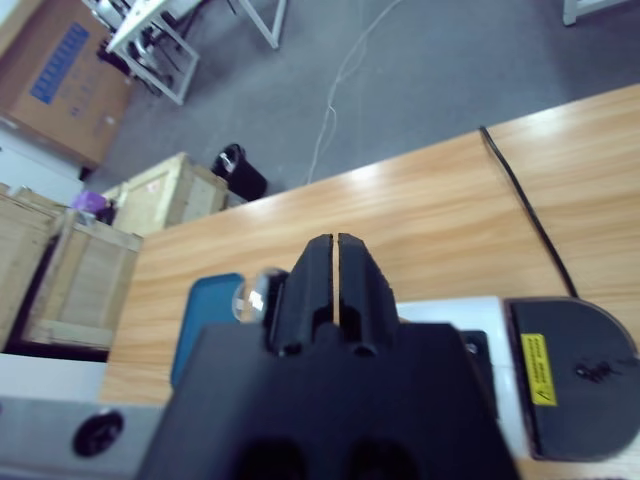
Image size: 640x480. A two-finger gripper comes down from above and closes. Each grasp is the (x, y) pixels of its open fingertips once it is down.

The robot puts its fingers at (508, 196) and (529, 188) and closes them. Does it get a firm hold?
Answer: Yes

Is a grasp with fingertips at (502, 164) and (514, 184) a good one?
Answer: No

